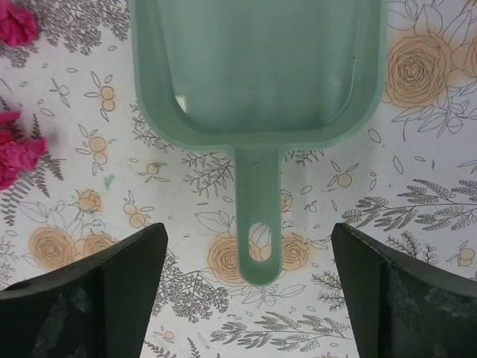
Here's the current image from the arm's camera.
State the distance between the gripper fingertips and the green dustpan.
A) 1.1 centimetres
B) 4.9 centimetres
C) 2.3 centimetres
D) 10.3 centimetres
D) 10.3 centimetres
